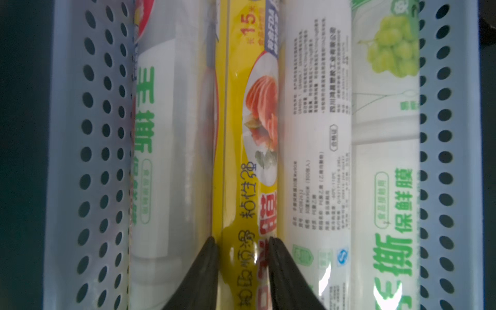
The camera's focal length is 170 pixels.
The separation between the fingertips and the basket at pixel <102, 161> measures 4in.
The camera sees the yellow roll at pixel <241, 134> at a depth of 3in.
Depth aside, aligning with the yellow roll at pixel <241, 134> needs a move of 0in left and 2in up.
